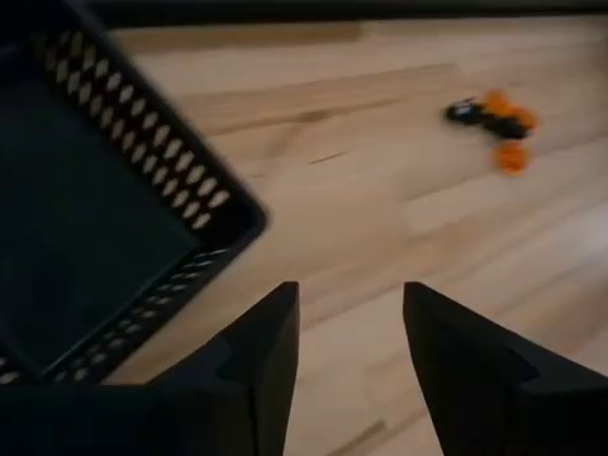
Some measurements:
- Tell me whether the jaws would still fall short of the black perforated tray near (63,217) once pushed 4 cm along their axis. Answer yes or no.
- Yes
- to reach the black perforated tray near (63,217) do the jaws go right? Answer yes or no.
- No
